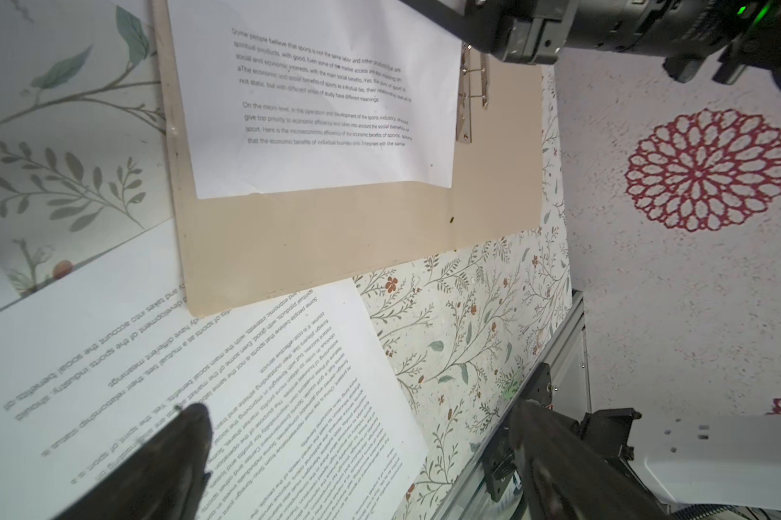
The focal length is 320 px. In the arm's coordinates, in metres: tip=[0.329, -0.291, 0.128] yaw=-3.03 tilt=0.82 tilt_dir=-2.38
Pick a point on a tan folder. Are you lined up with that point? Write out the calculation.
Tan folder: at (264, 247)
Going straight down, the gripper lands at: (228, 330)
Offset right in the picture ≈ 0.020 m
Offset up in the picture ≈ 0.045 m
Picture right, in the arm's axes = (cos(yaw), sin(yaw)) = (cos(-3.03), sin(-3.03)) = (-0.994, -0.111)
Picture up, in the arm's axes = (-sin(yaw), cos(yaw)) = (0.111, -0.994)
Move = offset right * picture right + offset up * picture up = 0.020 * (-0.994, -0.111) + 0.045 * (0.111, -0.994) = (-0.015, -0.047) m
Goal = tip + move = (0.329, -0.291) + (-0.015, -0.047) = (0.314, -0.338) m
Distance to move = sqrt((-0.015)^2 + (-0.047)^2) = 0.049 m
Lined up (within 0.02 m)? 0.049 >= 0.02, so no
